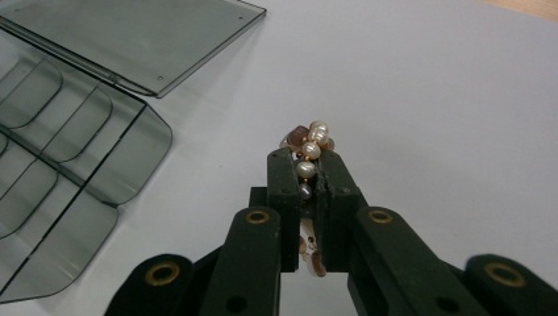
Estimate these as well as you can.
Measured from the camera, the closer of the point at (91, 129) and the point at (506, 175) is the point at (506, 175).
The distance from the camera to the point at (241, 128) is 0.201 m.
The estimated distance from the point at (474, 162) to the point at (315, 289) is 0.121 m.
